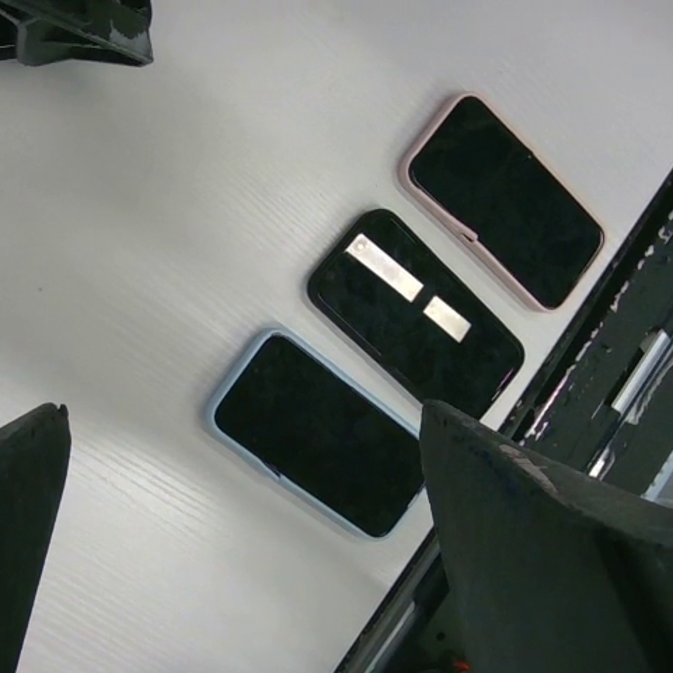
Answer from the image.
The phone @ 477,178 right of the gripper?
yep
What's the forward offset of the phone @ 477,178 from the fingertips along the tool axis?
9.6 in from the fingertips.
